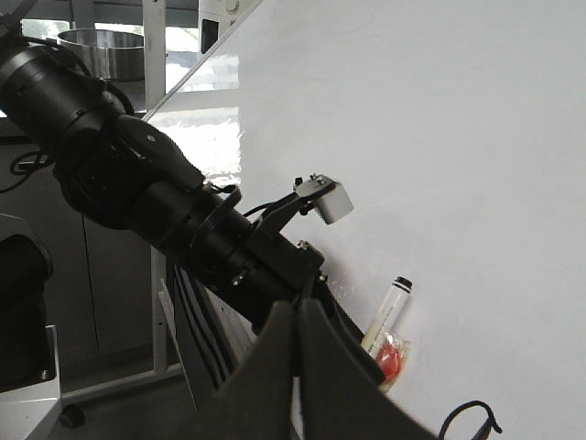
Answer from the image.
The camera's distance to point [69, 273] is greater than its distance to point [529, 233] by 0.825 meters.
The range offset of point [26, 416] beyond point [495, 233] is 0.113 meters.
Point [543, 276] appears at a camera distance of 0.312 meters.
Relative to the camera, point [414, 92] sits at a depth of 0.482 meters.
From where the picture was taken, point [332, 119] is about 0.543 meters away.
